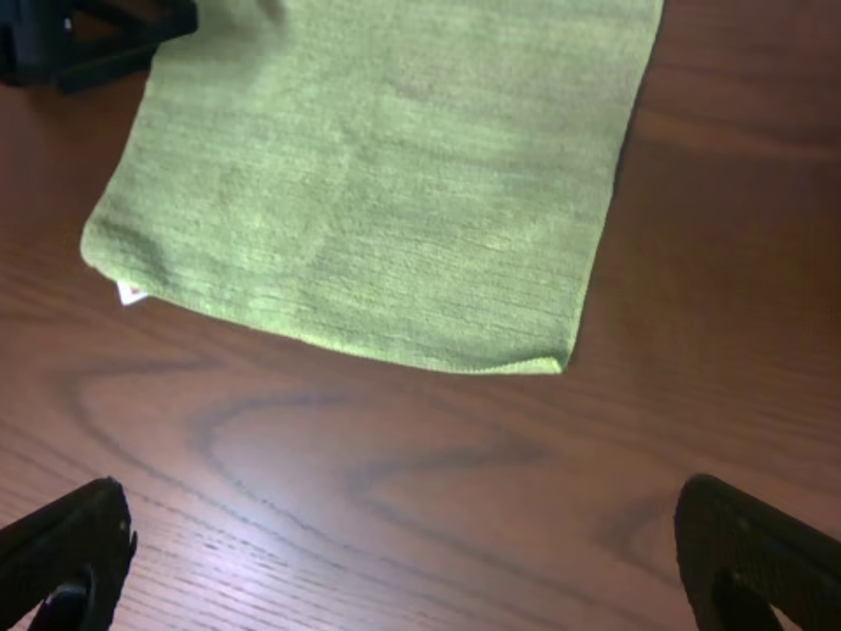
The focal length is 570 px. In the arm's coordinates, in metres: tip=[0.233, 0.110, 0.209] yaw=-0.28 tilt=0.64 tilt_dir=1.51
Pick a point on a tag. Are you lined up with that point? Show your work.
Tag: pixel (132, 295)
Spot straight below the gripper: (461, 454)
Error right in the picture ≈ -0.203 m
Error up in the picture ≈ 0.094 m
Picture right, in the arm's axes = (cos(yaw), sin(yaw)) = (cos(-0.28), sin(-0.28)) = (0.961, -0.276)
Picture up, in the arm's axes = (-sin(yaw), cos(yaw)) = (0.276, 0.961)
Move = error right × picture right + error up × picture up = -0.203 × (0.961, -0.276) + 0.094 × (0.276, 0.961) = (-0.169, 0.146) m
Target = tip + move = (0.233, 0.110) + (-0.169, 0.146) = (0.064, 0.256) m
Distance to move = √((-0.169)² + 0.146²) = 0.223 m
Lined up (within 0.02 m)? 0.223 ≥ 0.02, so no
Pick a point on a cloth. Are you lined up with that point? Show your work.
Cloth: pixel (354, 202)
Spot straight below the gripper: (461, 454)
Error right in the picture ≈ -0.060 m
Error up in the picture ≈ 0.145 m
Picture right, in the arm's axes = (cos(yaw), sin(yaw)) = (cos(-0.28), sin(-0.28)) = (0.961, -0.276)
Picture up, in the arm's axes = (-sin(yaw), cos(yaw)) = (0.276, 0.961)
Move = error right × picture right + error up × picture up = -0.060 × (0.961, -0.276) + 0.145 × (0.276, 0.961) = (-0.018, 0.156) m
Target = tip + move = (0.233, 0.110) + (-0.018, 0.156) = (0.215, 0.266) m
Distance to move = √((-0.018)² + 0.156²) = 0.157 m
Lined up (within 0.02 m)? 0.157 ≥ 0.02, so no
